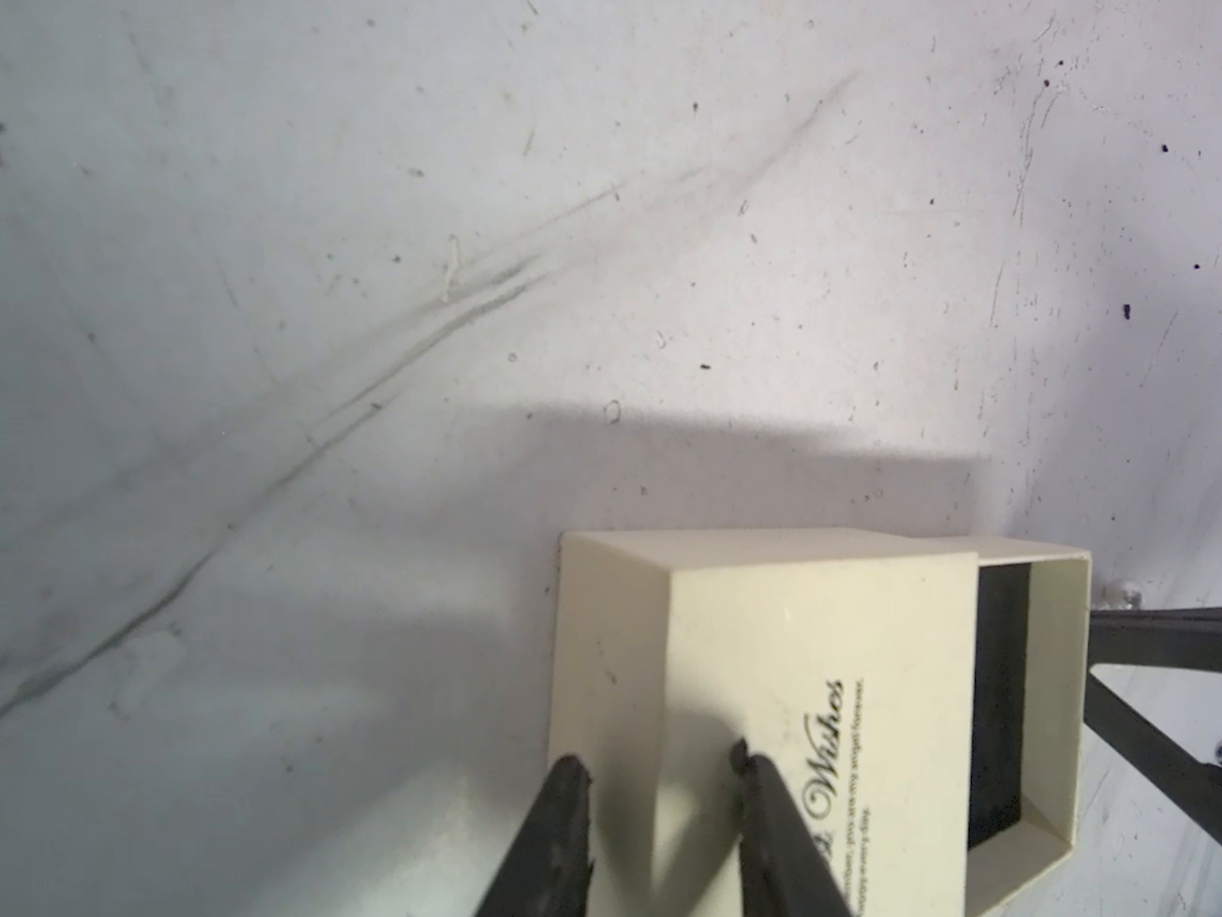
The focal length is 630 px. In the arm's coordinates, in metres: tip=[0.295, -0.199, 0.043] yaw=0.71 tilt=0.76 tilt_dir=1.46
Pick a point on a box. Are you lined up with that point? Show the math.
Box: pixel (805, 640)
Going straight down, the gripper lands at: (672, 792)
Error right in the picture ≈ 0.023 m
Error up in the picture ≈ 0.019 m
Picture right, in the arm's axes = (cos(yaw), sin(yaw)) = (cos(0.71), sin(0.71)) = (0.758, 0.652)
Picture up, in the arm's axes = (-sin(yaw), cos(yaw)) = (-0.652, 0.758)
Move = error right × picture right + error up × picture up = 0.023 × (0.758, 0.652) + 0.019 × (-0.652, 0.758) = (0.005, 0.029) m
Goal = tip + move = (0.295, -0.199) + (0.005, 0.029) = (0.300, -0.170) m
Distance to move = √(0.005² + 0.029²) = 0.029 m
Lined up (within 0.02 m)? 0.029 ≥ 0.02, so no
